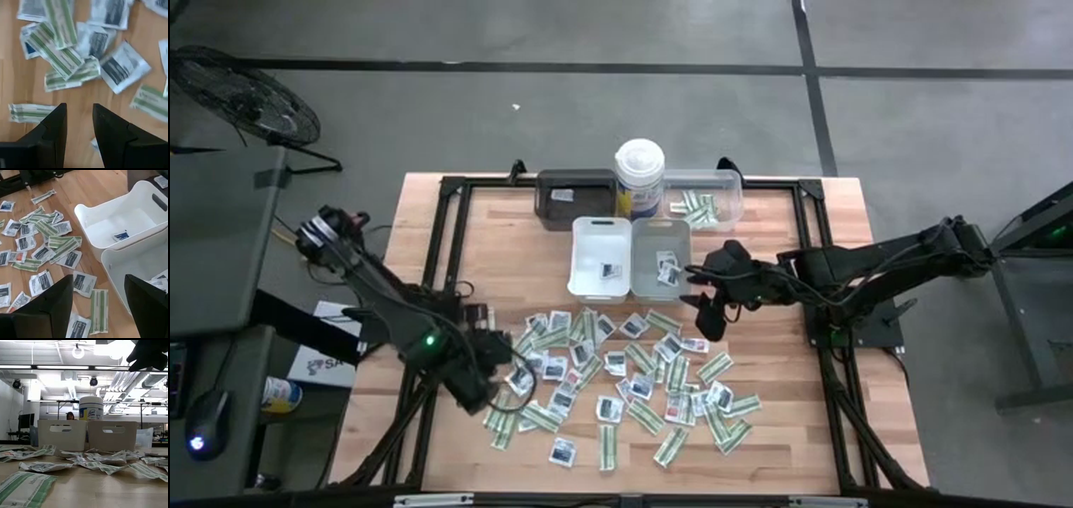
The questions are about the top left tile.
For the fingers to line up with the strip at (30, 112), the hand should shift 0.068 meters to the left.
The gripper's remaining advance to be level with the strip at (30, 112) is 0.118 meters.
